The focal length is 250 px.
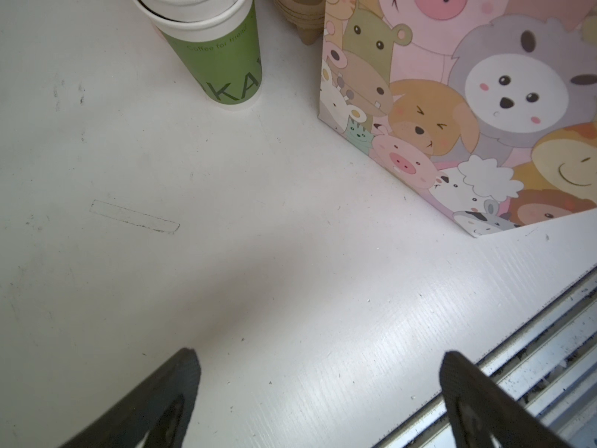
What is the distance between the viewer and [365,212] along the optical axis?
25.7 cm

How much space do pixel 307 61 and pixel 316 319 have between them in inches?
10.55

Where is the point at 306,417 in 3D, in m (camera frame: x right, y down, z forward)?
(0.009, 0.163, 0.226)

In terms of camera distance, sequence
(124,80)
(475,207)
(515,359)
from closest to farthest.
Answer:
1. (475,207)
2. (515,359)
3. (124,80)

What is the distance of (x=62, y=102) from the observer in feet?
0.963

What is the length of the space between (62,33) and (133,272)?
0.897 feet

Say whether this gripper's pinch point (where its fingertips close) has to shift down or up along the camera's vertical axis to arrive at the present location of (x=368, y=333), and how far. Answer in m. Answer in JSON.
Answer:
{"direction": "down", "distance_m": 0.048}

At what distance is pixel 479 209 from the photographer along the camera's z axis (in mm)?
202

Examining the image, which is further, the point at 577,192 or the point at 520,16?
the point at 577,192

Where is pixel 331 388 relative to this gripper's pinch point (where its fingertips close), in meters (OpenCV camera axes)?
(0.023, 0.091, 0.135)

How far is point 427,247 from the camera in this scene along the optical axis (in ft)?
0.810

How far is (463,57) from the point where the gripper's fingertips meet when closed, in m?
0.161

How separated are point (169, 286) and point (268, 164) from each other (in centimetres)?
14.9

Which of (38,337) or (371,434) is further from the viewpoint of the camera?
(38,337)

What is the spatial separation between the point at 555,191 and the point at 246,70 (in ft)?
0.837

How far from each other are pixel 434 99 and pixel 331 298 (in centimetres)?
17.8

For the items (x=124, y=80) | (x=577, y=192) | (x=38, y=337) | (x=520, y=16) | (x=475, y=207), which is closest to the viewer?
(x=520, y=16)

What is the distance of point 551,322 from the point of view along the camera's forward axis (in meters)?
0.228

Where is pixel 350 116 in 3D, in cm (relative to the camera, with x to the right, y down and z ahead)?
(4.9, -9.3, 22.7)

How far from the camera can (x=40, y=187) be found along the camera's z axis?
0.277 m

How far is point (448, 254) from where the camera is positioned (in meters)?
0.245

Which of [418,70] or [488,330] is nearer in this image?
[418,70]

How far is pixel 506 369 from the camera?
0.737ft

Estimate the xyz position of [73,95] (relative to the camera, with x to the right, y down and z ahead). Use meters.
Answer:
(-0.242, -0.130, 0.295)

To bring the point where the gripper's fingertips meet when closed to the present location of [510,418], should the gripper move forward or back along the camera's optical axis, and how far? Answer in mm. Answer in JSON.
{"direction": "back", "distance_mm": 35}

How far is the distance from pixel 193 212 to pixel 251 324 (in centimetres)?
12.0

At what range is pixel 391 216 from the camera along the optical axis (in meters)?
0.254
